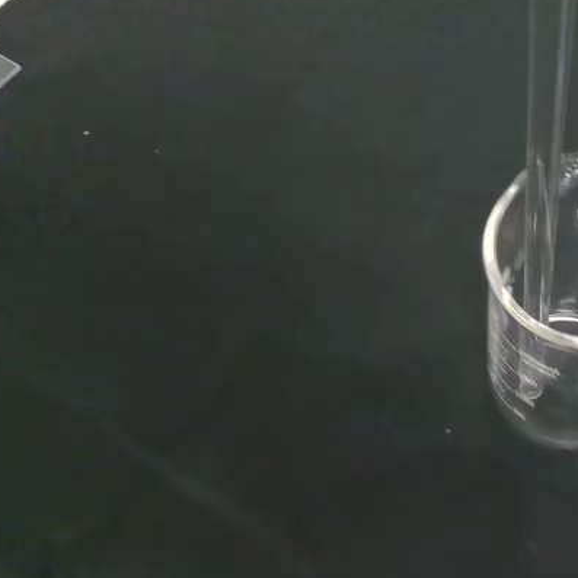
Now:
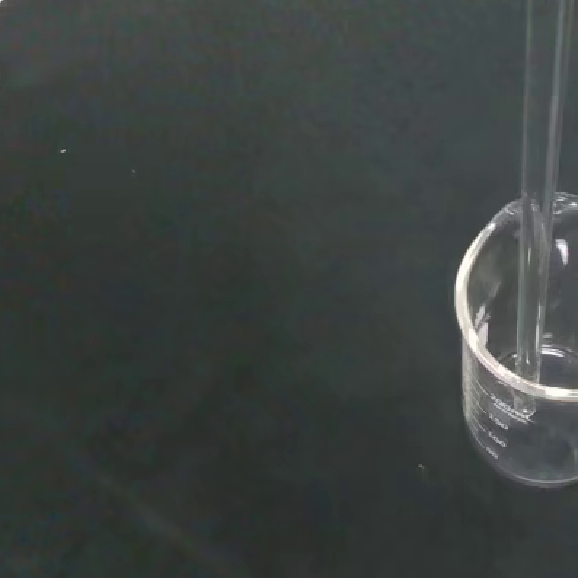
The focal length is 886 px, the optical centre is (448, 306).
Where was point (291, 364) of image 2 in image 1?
[317, 336]
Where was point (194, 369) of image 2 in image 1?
[221, 342]
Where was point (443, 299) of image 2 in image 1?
[465, 267]
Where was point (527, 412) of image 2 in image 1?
[556, 366]
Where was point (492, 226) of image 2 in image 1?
[515, 189]
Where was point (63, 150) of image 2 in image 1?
[85, 132]
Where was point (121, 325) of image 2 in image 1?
[148, 302]
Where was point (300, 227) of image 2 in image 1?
[320, 203]
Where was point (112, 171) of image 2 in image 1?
[134, 153]
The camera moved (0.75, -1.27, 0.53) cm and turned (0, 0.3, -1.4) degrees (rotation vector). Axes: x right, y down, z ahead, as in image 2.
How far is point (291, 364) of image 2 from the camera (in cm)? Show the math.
Same point in image 1: (317, 336)
Lens distortion: small
Corrected for the turn = (317, 336) rotated by (0, -0.3, 1.4) degrees = (312, 333)
Shift in y = 333 - 364 = -31 px
Pixels from centre = 333 - 306 = 27 px
Depth = (focal length × move down - pixels from centre × move ahead) / shift = (886 × (-1.27) - 27 × 0.53) / (-31) = (-1125.22 - 14.31) / (-31) = -1139.53 / (-31) = 36.8 cm
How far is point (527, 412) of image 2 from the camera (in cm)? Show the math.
Same point in image 1: (556, 366)
Lens distortion: small
Corrected for the turn = (556, 366) rotated by (0, -0.3, 1.4) degrees = (550, 369)
Shift in y = 369 - 412 = -43 px
Pixels from centre = 369 - 306 = 63 px
Depth = (focal length × move down - pixels from centre × move ahead) / shift = (886 × (-1.27) - 63 × 0.53) / (-43) = (-1125.22 - 33.39) / (-43) = -1158.61 / (-43) = 26.9 cm
